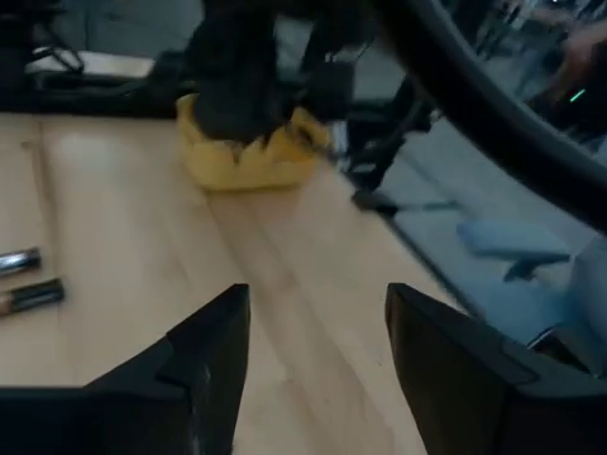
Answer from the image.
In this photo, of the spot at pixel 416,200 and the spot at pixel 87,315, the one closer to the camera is the spot at pixel 87,315.
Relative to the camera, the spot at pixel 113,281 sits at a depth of 29 cm.
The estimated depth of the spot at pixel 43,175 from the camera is 35 cm.
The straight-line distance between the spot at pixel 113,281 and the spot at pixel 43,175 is 14 cm.
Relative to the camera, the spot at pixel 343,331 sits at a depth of 33 cm.
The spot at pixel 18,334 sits 24 cm from the camera.
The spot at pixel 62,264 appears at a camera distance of 29 cm.
